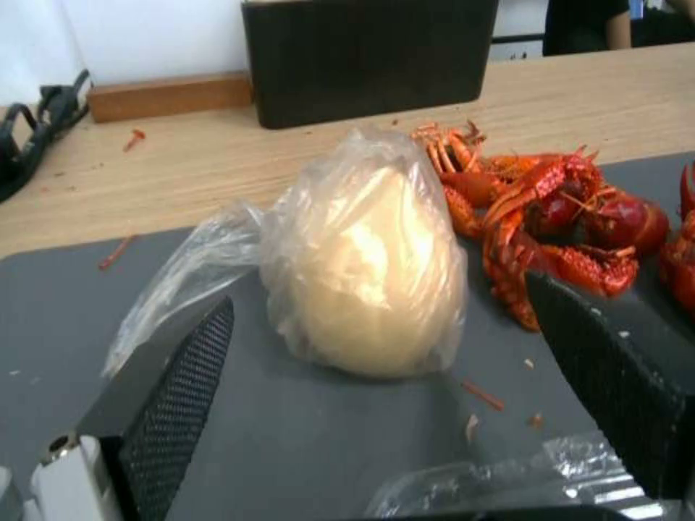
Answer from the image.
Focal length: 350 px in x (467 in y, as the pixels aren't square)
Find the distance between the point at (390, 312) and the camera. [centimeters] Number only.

12

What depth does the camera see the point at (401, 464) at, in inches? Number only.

5

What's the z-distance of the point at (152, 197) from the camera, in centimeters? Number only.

25

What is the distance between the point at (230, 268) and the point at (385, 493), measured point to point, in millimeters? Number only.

121

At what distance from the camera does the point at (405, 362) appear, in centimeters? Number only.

13

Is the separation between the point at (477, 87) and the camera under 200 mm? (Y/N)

N

